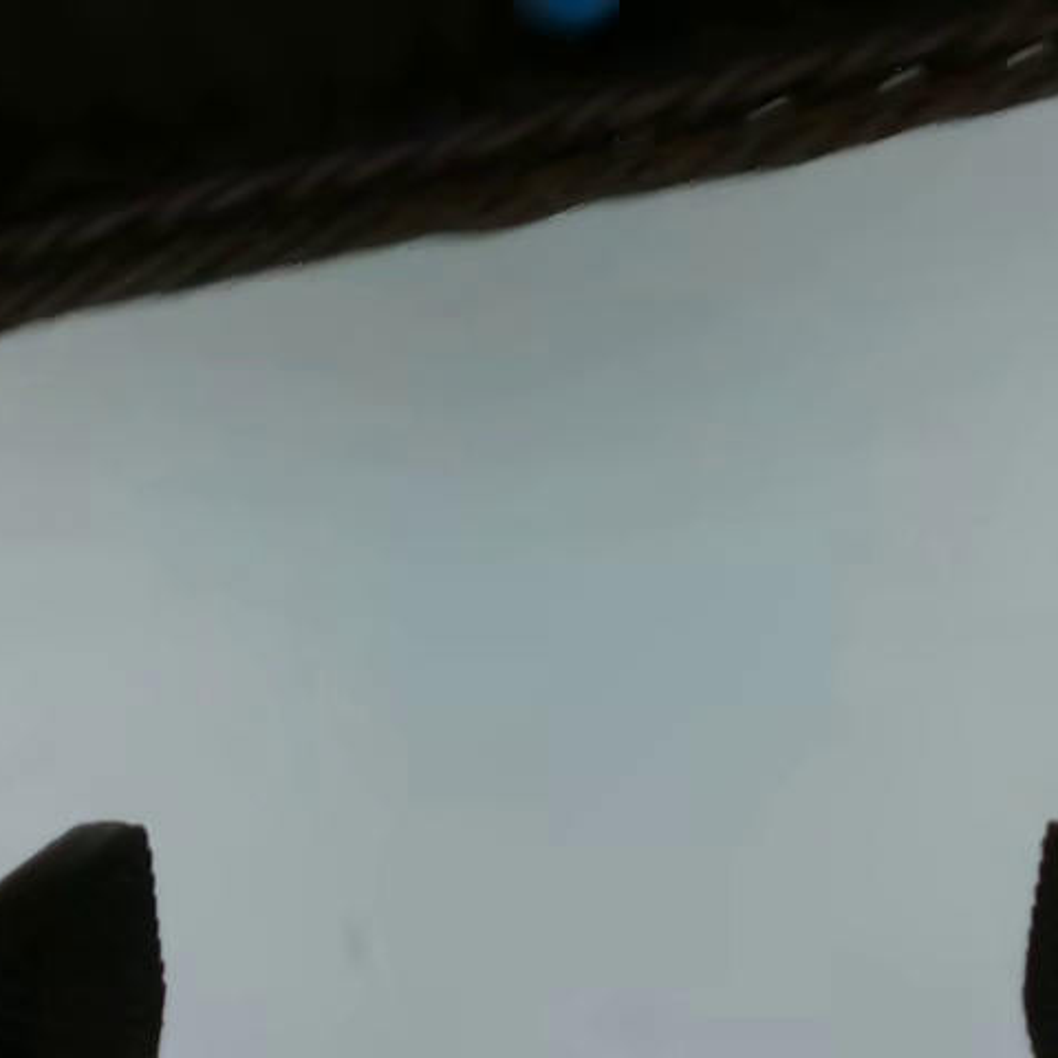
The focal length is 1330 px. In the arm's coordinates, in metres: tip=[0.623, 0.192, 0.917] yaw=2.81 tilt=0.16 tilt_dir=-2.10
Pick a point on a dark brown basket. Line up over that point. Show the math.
Dark brown basket: at (60, 155)
Going straight down, the gripper lands at: (543, 467)
Gap right in the image: about -0.100 m
Gap up in the image: about 0.069 m
Image right, in the arm's axes = (cos(yaw), sin(yaw)) = (cos(2.81), sin(2.81)) = (-0.946, 0.326)
Image up, in the arm's axes = (-sin(yaw), cos(yaw)) = (-0.326, -0.946)
Move = gap right * image right + gap up * image up = -0.100 * (-0.946, 0.326) + 0.069 * (-0.326, -0.946) = (0.072, -0.098) m
New position = tip + move = (0.623, 0.192) + (0.072, -0.098) = (0.695, 0.094) m
Distance to move = sqrt(0.072^2 + (-0.098)^2) = 0.122 m
Lined up before moving (within 0.02 m)? 0.122 >= 0.02, so no
